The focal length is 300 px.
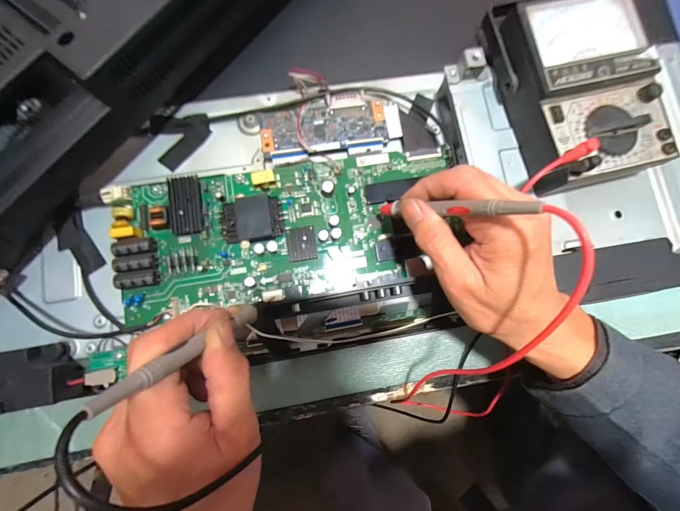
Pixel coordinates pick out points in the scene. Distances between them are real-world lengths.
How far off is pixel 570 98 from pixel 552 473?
1.229 feet

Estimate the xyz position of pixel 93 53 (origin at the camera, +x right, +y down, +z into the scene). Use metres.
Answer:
(-0.172, -0.141, 0.211)

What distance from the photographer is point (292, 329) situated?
270 mm

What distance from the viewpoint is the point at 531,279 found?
18.1 centimetres

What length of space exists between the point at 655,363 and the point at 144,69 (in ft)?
1.38

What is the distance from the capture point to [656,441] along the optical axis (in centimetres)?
19.1

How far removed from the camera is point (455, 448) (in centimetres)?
57.6

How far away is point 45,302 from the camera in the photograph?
0.26 m

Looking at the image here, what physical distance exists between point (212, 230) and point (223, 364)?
143 mm

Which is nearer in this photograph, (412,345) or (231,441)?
(231,441)

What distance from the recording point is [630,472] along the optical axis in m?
0.21

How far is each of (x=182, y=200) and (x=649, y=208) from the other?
44.3 cm

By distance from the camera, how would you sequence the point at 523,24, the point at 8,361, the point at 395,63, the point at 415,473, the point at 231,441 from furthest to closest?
the point at 415,473 > the point at 395,63 > the point at 523,24 > the point at 8,361 > the point at 231,441

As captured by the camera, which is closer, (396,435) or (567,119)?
(567,119)

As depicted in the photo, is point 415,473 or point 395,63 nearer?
point 395,63

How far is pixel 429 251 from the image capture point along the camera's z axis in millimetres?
198

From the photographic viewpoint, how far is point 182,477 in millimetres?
135

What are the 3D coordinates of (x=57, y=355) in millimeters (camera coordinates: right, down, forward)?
(-228, 80, 244)

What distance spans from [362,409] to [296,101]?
48.9cm

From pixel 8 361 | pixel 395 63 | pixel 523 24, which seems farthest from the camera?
pixel 395 63

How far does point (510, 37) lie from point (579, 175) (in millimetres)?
141

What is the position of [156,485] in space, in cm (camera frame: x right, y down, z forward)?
(-7.8, 9.8, 12.9)

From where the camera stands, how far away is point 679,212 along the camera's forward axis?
296 mm
